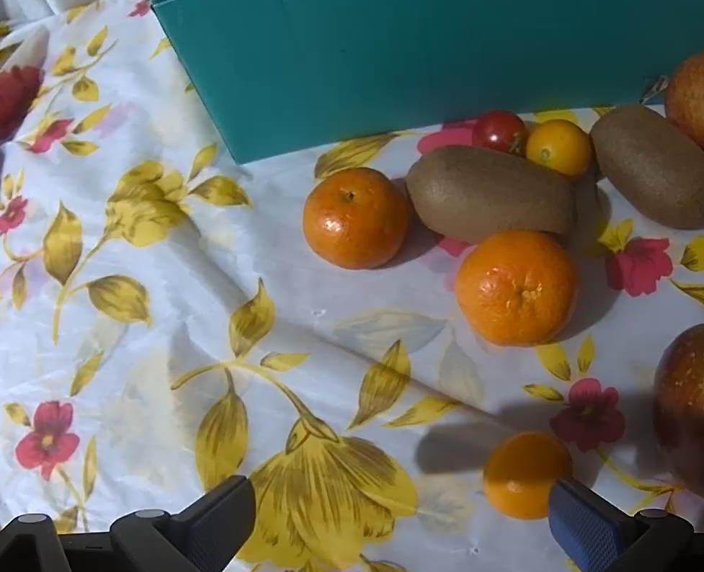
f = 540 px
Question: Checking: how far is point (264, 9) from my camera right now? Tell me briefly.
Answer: 193 millimeters, roughly.

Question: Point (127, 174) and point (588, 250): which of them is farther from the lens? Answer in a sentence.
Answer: Point (127, 174) is more distant.

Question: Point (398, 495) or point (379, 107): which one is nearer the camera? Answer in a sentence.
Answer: Point (398, 495) is in front.

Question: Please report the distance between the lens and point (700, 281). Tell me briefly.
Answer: Close to 212 millimeters.

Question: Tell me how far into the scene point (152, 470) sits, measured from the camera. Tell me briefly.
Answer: Maybe 216 millimeters.

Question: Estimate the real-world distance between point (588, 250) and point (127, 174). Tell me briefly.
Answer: ~249 millimeters

